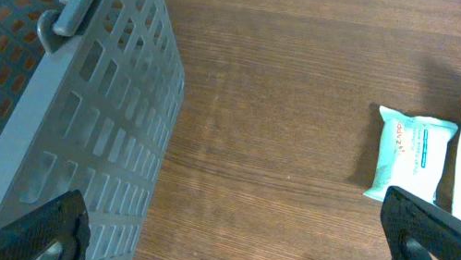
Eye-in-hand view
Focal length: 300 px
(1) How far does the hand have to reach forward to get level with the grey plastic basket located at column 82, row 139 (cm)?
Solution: 7.8
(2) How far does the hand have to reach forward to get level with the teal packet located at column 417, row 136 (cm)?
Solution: 21.5
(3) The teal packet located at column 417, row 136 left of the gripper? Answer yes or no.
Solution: No
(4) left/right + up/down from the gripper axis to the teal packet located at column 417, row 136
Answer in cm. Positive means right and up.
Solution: 20.5, -11.5
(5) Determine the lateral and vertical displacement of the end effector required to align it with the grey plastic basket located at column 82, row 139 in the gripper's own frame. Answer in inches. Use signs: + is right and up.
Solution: -3.6, -1.1
